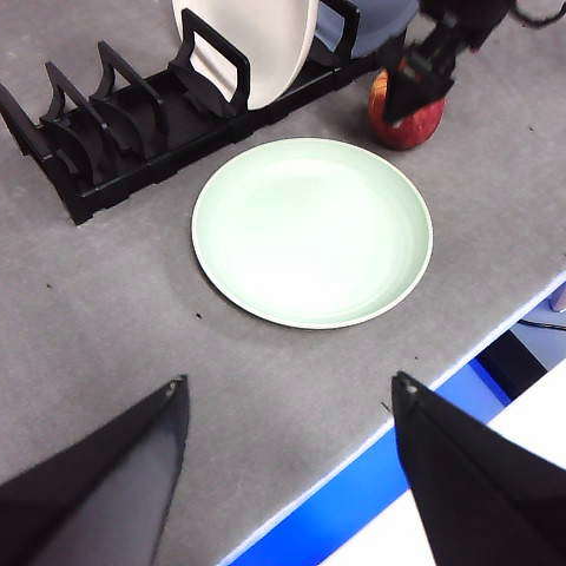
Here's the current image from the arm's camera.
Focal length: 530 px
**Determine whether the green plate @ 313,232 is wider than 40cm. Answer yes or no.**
no

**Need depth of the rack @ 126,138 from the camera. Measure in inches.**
20.0in

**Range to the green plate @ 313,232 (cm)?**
47.0cm

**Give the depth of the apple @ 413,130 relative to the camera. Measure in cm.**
50.2cm

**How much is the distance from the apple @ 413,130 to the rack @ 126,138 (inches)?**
10.6in

